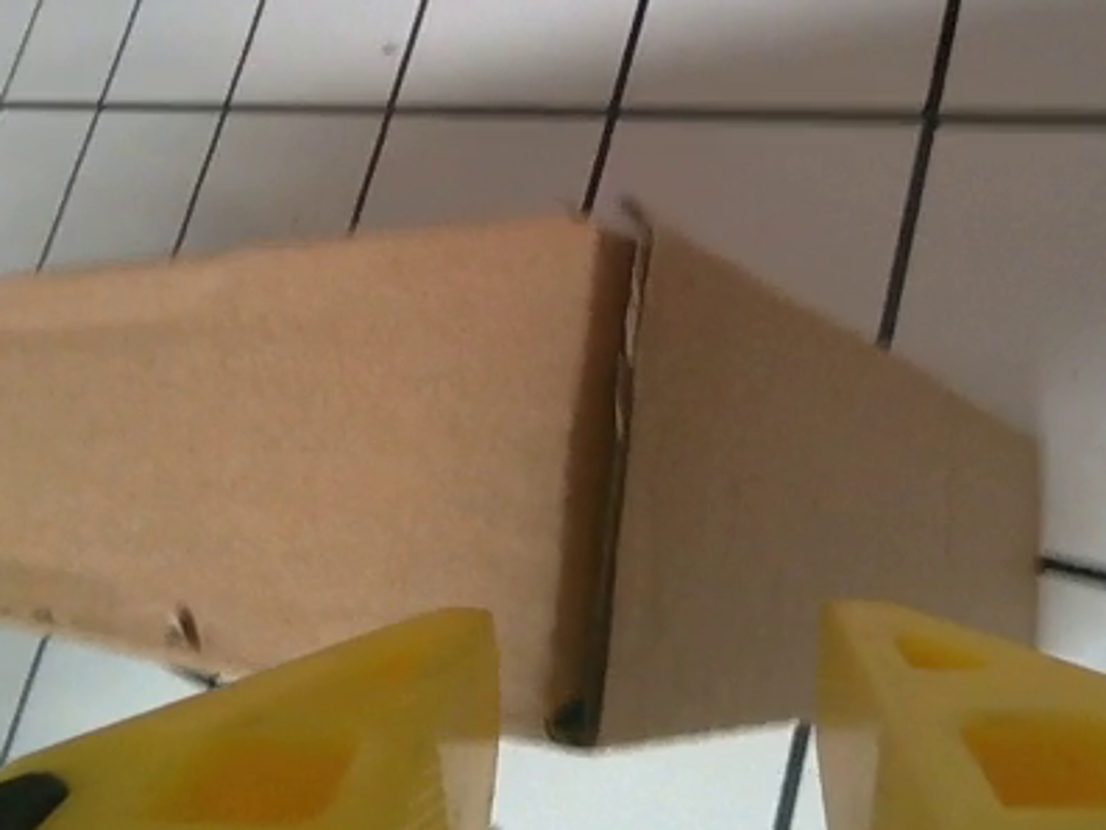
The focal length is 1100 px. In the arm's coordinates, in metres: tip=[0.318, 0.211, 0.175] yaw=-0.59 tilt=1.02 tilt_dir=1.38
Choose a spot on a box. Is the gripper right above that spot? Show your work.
Box: at (257, 455)
Going straight down, the gripper lands at: (1087, 719)
Offset right in the image ~ -0.058 m
Offset up in the image ~ 0.027 m
Image right, in the arm's axes = (cos(yaw), sin(yaw)) = (cos(-0.59), sin(-0.59)) = (0.831, -0.556)
Image up, in the arm's axes = (-sin(yaw), cos(yaw)) = (0.556, 0.831)
Move = offset right * image right + offset up * image up = -0.058 * (0.831, -0.556) + 0.027 * (0.556, 0.831) = (-0.033, 0.055) m
New position = tip + move = (0.318, 0.211) + (-0.033, 0.055) = (0.285, 0.266) m
Length of the move = sqrt((-0.033)**2 + 0.055**2) = 0.064 m
Lined up (within 0.02 m)? 0.064 >= 0.02, so no
